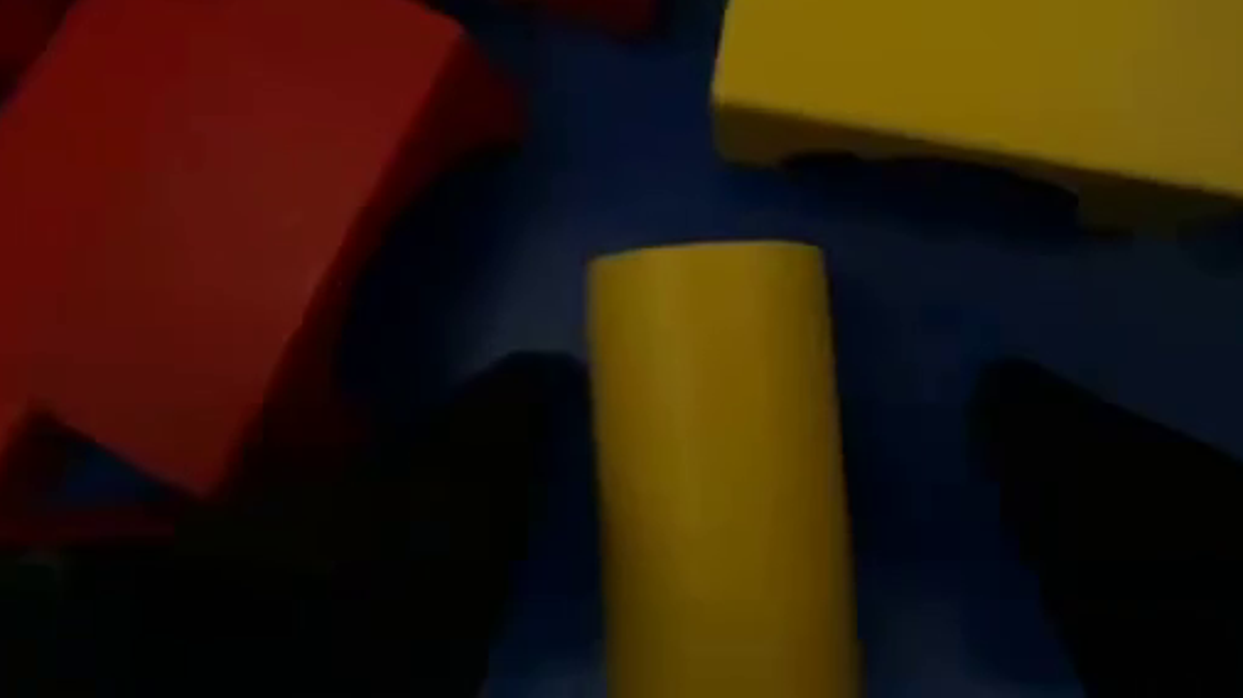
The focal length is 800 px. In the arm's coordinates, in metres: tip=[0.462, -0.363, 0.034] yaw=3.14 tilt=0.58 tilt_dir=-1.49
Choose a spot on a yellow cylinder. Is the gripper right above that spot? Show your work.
Yellow cylinder: at (718, 458)
Where the gripper would land: (769, 394)
Gap right in the picture ≈ -0.007 m
Gap up in the picture ≈ -0.008 m
Picture right, in the arm's axes = (cos(yaw), sin(yaw)) = (cos(3.14), sin(3.14)) = (-1.000, 0.002)
Picture up, in the arm's axes = (-sin(yaw), cos(yaw)) = (-0.002, -1.000)
Move = gap right * picture right + gap up * picture up = -0.007 * (-1.000, 0.002) + (-0.008) * (-0.002, -1.000) = (0.007, 0.008) m
Goal = tip + move = (0.462, -0.363) + (0.007, 0.008) = (0.469, -0.355) m
Distance to move = sqrt(0.007^2 + 0.008^2) = 0.011 m
Lined up (within 0.02 m)? 0.011 < 0.02, so yes
